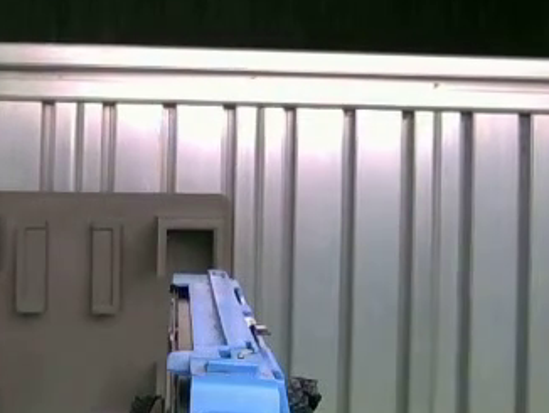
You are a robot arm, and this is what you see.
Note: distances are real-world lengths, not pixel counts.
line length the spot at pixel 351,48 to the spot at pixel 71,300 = 957 mm
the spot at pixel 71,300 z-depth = 417 mm
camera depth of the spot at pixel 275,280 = 449 mm
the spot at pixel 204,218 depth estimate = 430 mm
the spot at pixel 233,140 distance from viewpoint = 438 mm
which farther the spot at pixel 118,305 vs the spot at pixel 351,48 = The spot at pixel 351,48
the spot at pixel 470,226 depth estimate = 467 mm
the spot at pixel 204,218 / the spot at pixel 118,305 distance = 77 mm
